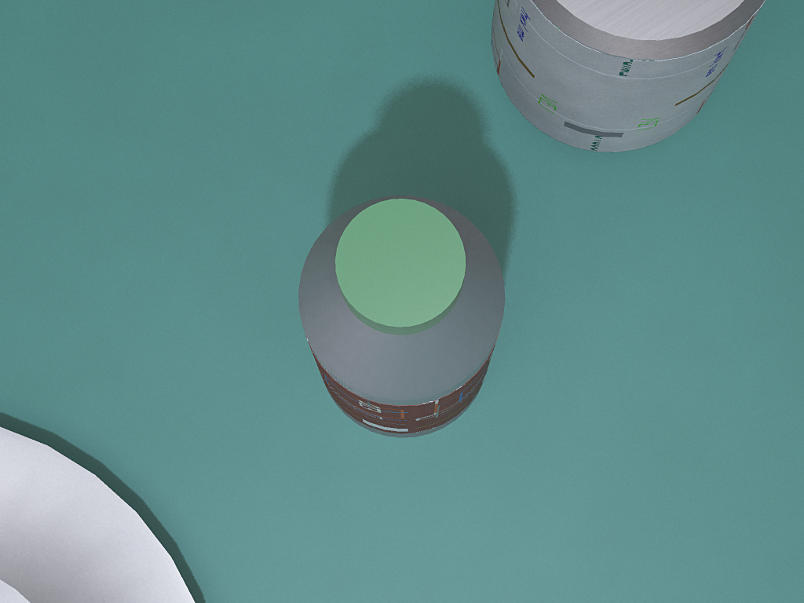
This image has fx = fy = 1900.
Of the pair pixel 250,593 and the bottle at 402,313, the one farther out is pixel 250,593.
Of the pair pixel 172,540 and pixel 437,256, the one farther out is pixel 172,540.
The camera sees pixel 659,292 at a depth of 0.59 metres.
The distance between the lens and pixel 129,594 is 0.57 metres.
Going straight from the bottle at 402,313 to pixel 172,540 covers 0.18 metres.
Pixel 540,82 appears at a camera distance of 0.55 metres.
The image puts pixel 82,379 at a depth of 0.59 metres.
